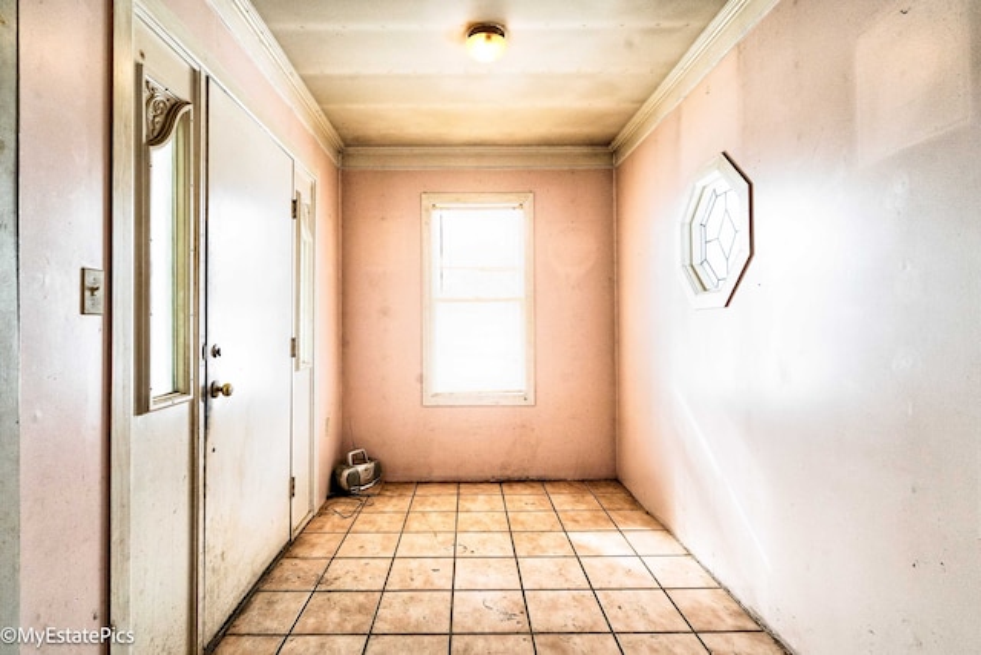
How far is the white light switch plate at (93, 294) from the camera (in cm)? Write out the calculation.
Endpoints: (92, 268), (92, 315)
True size ≈ 12.8 cm
Apparent size = 315 − 268 = 47 px
Focal length ≈ 490 px
Distance from the camera = focal length × true size ÷ apparent size = 490 × 12.8 ÷ 47 = 133.4 cm
